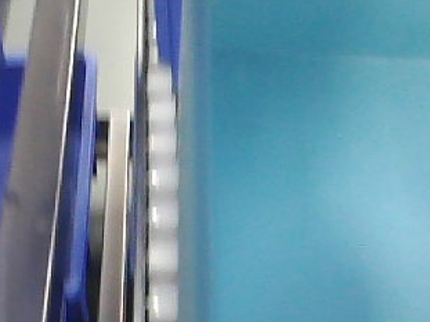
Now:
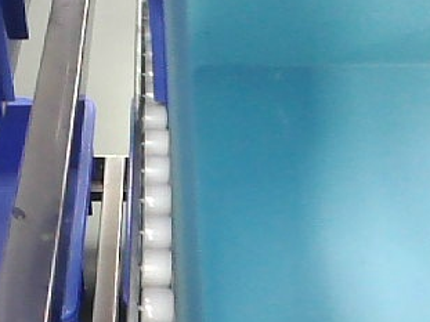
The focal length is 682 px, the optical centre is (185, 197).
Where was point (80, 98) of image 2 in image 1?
[79, 59]
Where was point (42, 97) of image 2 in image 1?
[35, 64]
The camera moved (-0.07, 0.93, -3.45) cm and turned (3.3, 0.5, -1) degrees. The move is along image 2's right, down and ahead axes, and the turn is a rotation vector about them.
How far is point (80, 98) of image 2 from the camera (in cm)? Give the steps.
Same point in image 1: (79, 59)
Lens distortion: small
With the camera's turn undone = (79, 59) rotated by (-3.3, -0.5, 1) degrees = (76, 97)
Disparity in x = 76 - 80 = -4 px, too small to triangulate
Depth by eye ≈ 65.7 cm
